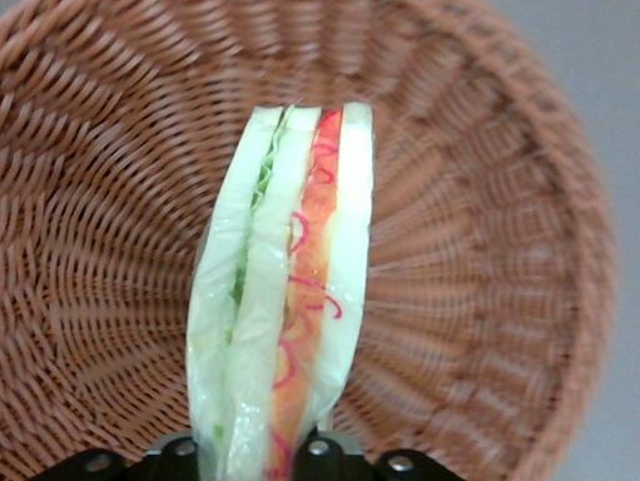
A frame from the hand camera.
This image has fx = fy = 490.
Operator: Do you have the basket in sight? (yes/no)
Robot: Yes
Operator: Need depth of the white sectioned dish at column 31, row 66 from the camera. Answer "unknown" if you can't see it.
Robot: unknown
